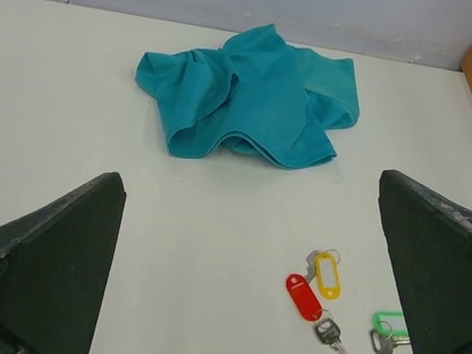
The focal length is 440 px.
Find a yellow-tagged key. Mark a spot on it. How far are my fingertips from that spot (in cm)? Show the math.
Where the fingertips would meet: at (249, 181), depth ~ 14.9 cm
Yellow-tagged key: at (326, 266), depth ~ 45.5 cm
Forward = object depth - fingertip depth = 45.5 - 14.9 = 30.6 cm
Right of the fingertips ~ 7.4 cm
Down from the fingertips ~ 12.7 cm
Straight-line distance = sqrt(forward**2 + right**2 + down**2) = sqrt(30.6**2 + 7.4**2 + 12.7**2) = 33.9 cm
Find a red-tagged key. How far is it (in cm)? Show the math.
Position in the image: (298, 288)
Edge pixels: (291, 275), (317, 320)
Span in pixels = sqrt((317 - 291)**2 + (320 - 275)**2) = 52 px
True span ~ 4.8 cm
Distance from the camera = focal length * true span / span in pixels = 440 * 4.8 / 52 = 40.6 cm
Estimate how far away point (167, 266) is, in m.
0.419
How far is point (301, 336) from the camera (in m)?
0.403
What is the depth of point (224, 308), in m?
0.404
